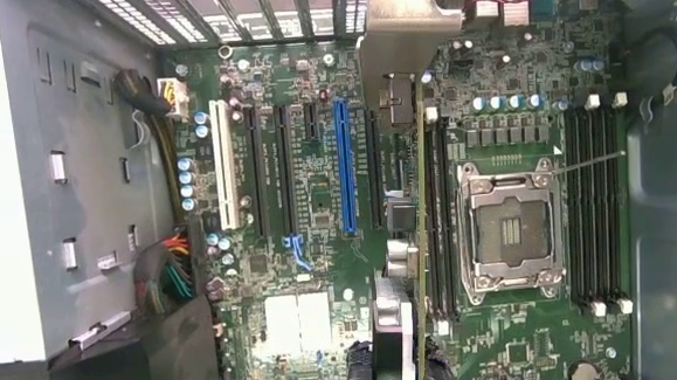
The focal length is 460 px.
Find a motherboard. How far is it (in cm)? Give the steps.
Position in the image: (302, 187)
Edges: (207, 248), (624, 196)
Size in the image = sqrt((624 - 207)^2 + (248 - 196)^2) = 420 px
Real size ≈ 30.2 cm
Distance = focal length * real size / size in the image = 460 * 30.2 / 420 = 33.1 cm
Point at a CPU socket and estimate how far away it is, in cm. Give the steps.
Position in the image: (510, 237)
Edges: (506, 174), (513, 287)
Size in the image = sqrt((513 - 506)^2 + (287 - 174)^2) = 113 px
Real size ≈ 8.2 cm
Distance = focal length * real size / size in the image = 460 * 8.2 / 113 = 33.4 cm
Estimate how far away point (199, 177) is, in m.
0.316
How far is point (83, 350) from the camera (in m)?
0.197
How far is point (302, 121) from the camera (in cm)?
31.9
